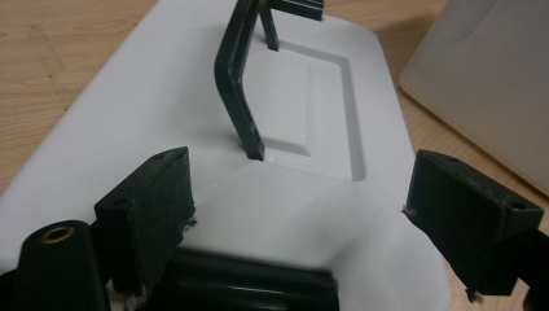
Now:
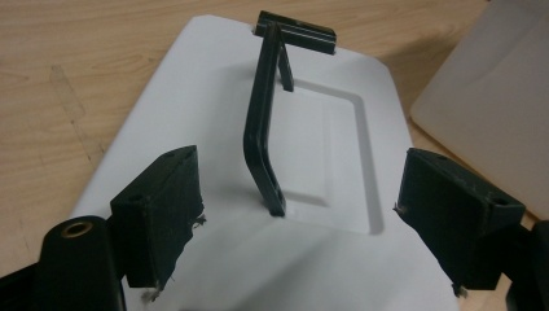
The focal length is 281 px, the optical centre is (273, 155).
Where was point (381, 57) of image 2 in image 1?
[371, 29]
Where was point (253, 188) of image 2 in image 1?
[230, 129]
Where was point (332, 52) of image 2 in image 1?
[319, 18]
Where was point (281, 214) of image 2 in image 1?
[259, 158]
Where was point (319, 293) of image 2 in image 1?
[295, 230]
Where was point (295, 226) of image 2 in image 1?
[274, 169]
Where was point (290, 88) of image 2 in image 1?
[275, 48]
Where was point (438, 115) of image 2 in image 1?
[426, 81]
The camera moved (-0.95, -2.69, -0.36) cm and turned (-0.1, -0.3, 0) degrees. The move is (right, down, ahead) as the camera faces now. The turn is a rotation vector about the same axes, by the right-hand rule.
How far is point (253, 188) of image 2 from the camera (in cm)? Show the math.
Match in image 1: (230, 129)
Lens distortion: small
With the camera's turn undone = (230, 129) rotated by (0.1, 0.3, 0) degrees = (231, 129)
Disparity in y = 129 − 188 = -59 px
Pixels from centre = 129 − 155 = -26 px
Depth = (focal length × move down − pixels from centre × move ahead) ÷ disparity = (281 × (-2.69) − (-26) × (-0.36)) ÷ (-59) = (-755.89 − 9.36) ÷ (-59) = -765.25 ÷ (-59) = 13.0 cm
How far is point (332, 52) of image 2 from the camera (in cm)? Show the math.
Match in image 1: (319, 18)
Lens distortion: small
With the camera's turn undone = (319, 18) rotated by (0.1, 0.3, 0) degrees = (321, 17)
Disparity in y = 17 − 52 = -35 px
Pixels from centre = 17 − 155 = -138 px
Depth = (focal length × move down − pixels from centre × move ahead) ÷ disparity = (281 × (-2.69) − (-138) × (-0.36)) ÷ (-35) = (-755.89 − 49.68) ÷ (-35) = -805.57 ÷ (-35) = 23.0 cm
